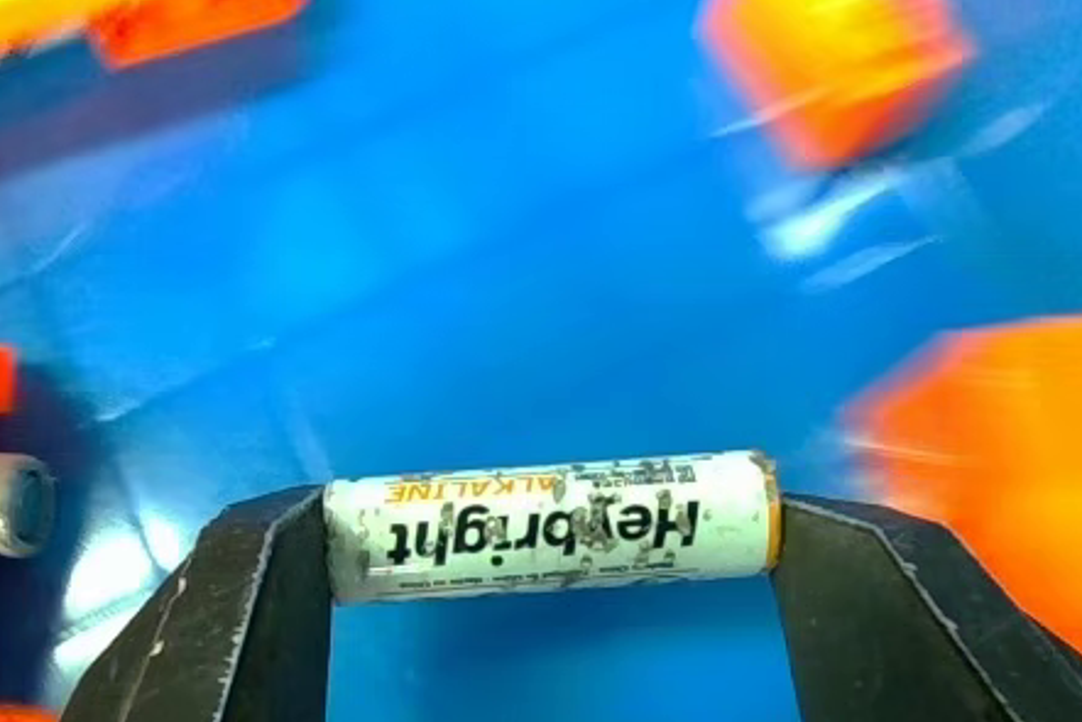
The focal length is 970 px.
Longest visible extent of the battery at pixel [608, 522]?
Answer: I'd say 4.9 cm.
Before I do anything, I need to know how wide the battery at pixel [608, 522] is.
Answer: Maybe 1.3 cm.
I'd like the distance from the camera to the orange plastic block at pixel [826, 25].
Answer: About 13.1 cm.
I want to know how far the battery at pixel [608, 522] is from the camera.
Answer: Approximately 10.5 cm.
